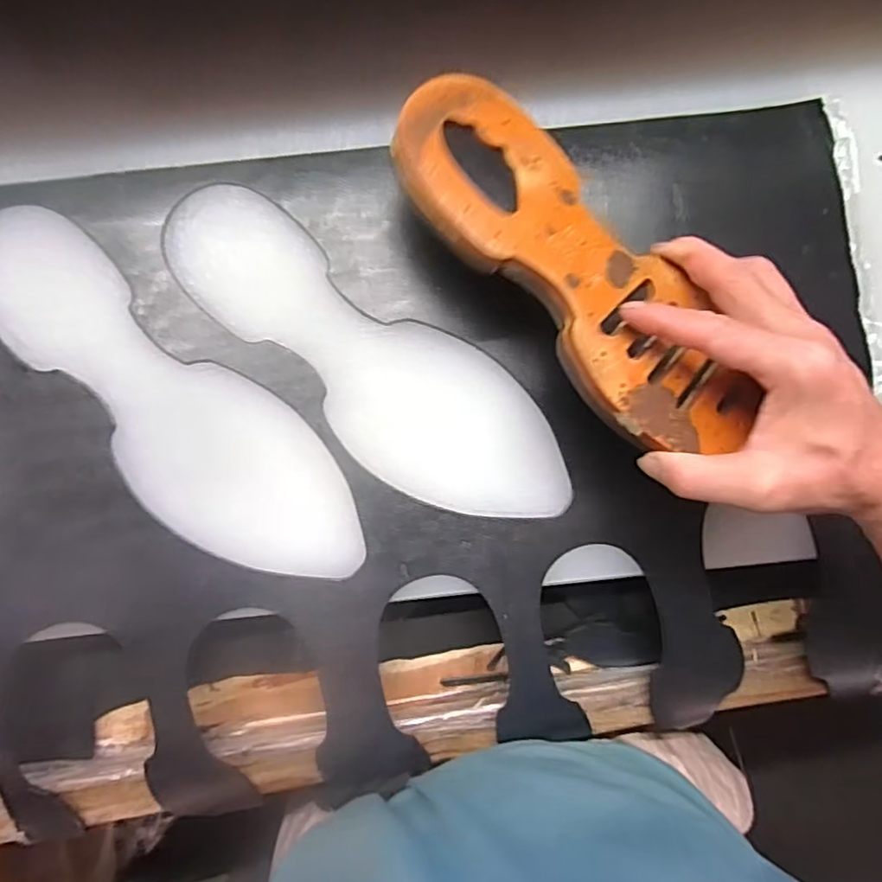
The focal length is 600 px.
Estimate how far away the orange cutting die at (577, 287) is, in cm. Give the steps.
Edges: (405, 101), (741, 449)
Actual size ≈ 25.9 cm
Apparent size = √((741 - 405)² + (449 - 101)²) = 484 px
Depth = focal length × actual size / apparent size = 600 × 25.9 / 484 = 32.1 cm
